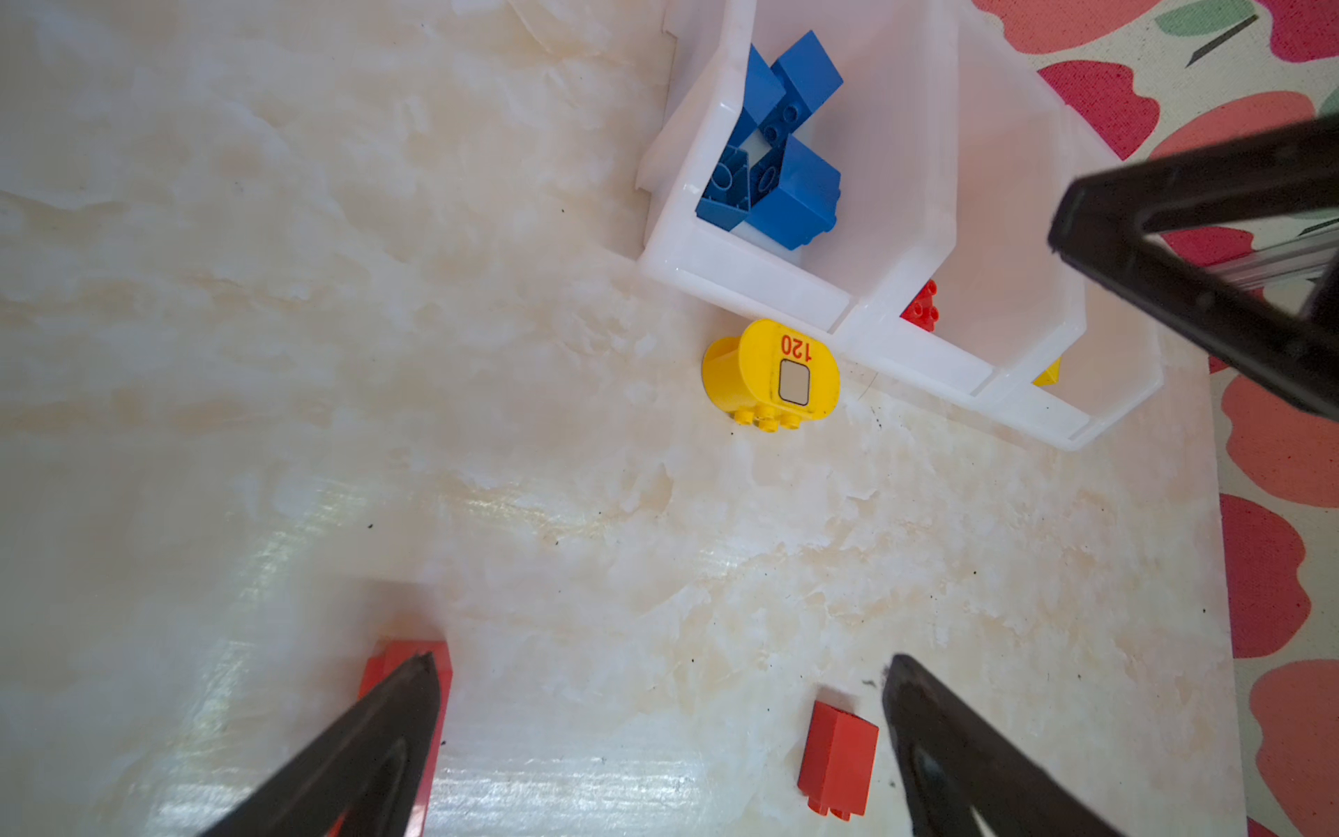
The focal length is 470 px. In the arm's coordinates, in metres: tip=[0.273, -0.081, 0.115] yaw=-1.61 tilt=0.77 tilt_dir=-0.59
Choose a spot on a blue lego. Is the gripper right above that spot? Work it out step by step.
Blue lego: pixel (792, 178)
Where the gripper would land: (535, 588)
Gap right in the picture ≈ 0.112 m
Gap up in the picture ≈ 0.181 m
Picture right, in the arm's axes = (cos(yaw), sin(yaw)) = (cos(-1.61), sin(-1.61)) = (-0.039, -0.999)
Picture up, in the arm's axes = (-sin(yaw), cos(yaw)) = (0.999, -0.039)
Move = gap right × picture right + gap up × picture up = 0.112 × (-0.039, -0.999) + 0.181 × (0.999, -0.039) = (0.176, -0.119) m
New position = tip + move = (0.273, -0.081) + (0.176, -0.119) = (0.449, -0.200) m
Length of the move = √(0.176² + (-0.119)²) = 0.212 m
Lined up (within 0.02 m)? 0.212 ≥ 0.02, so no
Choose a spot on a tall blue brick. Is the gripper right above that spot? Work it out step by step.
Tall blue brick: pixel (764, 88)
Where the gripper would land: (535, 588)
Gap right in the picture ≈ 0.097 m
Gap up in the picture ≈ 0.223 m
Picture right, in the arm's axes = (cos(yaw), sin(yaw)) = (cos(-1.61), sin(-1.61)) = (-0.039, -0.999)
Picture up, in the arm's axes = (-sin(yaw), cos(yaw)) = (0.999, -0.039)
Move = gap right × picture right + gap up × picture up = 0.097 × (-0.039, -0.999) + 0.223 × (0.999, -0.039) = (0.219, -0.106) m
New position = tip + move = (0.273, -0.081) + (0.219, -0.106) = (0.492, -0.187) m
Length of the move = √(0.219² + (-0.106)²) = 0.243 m
Lined up (within 0.02 m)? 0.243 ≥ 0.02, so no
